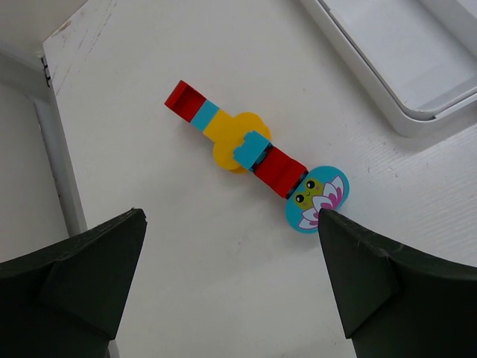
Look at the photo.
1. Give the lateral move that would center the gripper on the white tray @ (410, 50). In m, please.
0.167 meters to the right
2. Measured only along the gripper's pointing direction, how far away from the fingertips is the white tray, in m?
roughly 0.187 meters
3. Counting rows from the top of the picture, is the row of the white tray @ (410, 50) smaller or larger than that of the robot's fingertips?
smaller
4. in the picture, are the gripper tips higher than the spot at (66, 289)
yes
